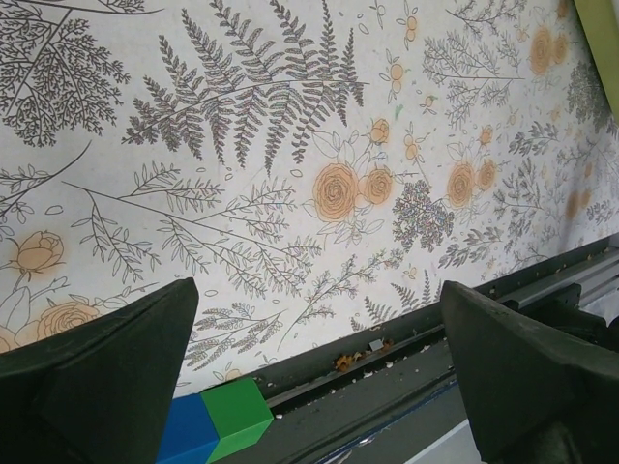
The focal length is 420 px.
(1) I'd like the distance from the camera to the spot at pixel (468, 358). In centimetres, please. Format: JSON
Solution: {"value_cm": 12.0}
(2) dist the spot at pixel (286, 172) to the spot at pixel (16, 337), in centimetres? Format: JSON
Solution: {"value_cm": 16.1}
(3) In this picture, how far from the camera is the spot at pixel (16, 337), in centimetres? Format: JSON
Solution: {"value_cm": 19.1}
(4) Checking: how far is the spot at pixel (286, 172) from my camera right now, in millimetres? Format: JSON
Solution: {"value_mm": 259}
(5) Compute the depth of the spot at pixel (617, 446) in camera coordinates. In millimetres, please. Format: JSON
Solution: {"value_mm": 59}
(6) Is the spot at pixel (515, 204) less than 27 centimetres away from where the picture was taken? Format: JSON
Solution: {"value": false}
